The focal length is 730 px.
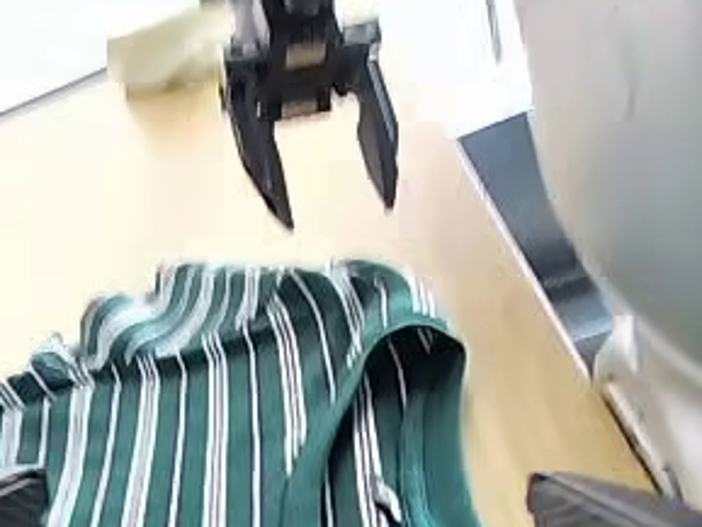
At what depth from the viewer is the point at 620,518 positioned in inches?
2.97

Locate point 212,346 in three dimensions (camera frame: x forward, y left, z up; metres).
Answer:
(0.317, 0.061, -0.036)

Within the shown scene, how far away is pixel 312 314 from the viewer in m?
0.31

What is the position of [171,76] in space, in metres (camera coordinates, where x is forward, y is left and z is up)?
(0.638, 0.150, 0.152)

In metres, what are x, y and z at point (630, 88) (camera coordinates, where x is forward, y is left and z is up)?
(0.163, -0.055, 0.033)

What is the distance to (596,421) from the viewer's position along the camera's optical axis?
9.61 inches

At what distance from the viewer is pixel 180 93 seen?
2.004 ft

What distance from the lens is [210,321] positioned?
332mm

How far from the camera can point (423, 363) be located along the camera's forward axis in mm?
276

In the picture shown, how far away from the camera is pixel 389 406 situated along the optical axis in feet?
0.86

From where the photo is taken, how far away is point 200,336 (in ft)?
1.07

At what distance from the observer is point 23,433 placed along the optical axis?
307mm
